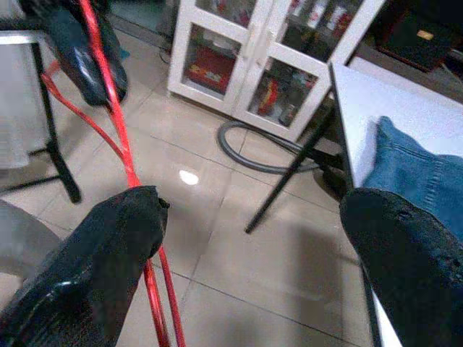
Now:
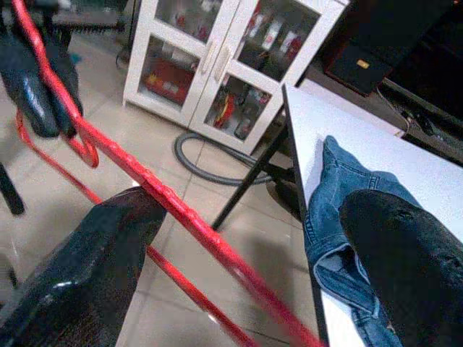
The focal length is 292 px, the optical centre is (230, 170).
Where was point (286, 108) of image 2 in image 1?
[334, 90]
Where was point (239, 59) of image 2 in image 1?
[282, 41]
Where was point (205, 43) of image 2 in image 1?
[246, 27]
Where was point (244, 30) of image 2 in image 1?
[288, 9]
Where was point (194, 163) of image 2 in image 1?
[237, 151]
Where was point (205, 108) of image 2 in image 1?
[248, 95]
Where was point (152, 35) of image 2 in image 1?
[193, 24]
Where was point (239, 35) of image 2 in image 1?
[281, 15]
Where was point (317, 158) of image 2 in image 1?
[369, 142]
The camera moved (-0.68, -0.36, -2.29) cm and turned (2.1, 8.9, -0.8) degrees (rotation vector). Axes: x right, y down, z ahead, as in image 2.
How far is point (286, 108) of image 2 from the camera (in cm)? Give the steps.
In image 1: (334, 90)
Lens distortion: small
Without the rotation = (334, 90) rotated by (-2.1, -8.9, 0.8) degrees = (285, 106)
Disparity in y = 106 - 108 = -2 px, too small to triangulate
Depth ≈ 66.7 cm
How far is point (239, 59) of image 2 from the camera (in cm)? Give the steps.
In image 1: (282, 41)
Lens distortion: small
Without the rotation = (282, 41) rotated by (-2.1, -8.9, 0.8) degrees = (237, 56)
Disparity in y = 56 - 59 = -3 px, too small to triangulate
Depth ≈ 128.6 cm
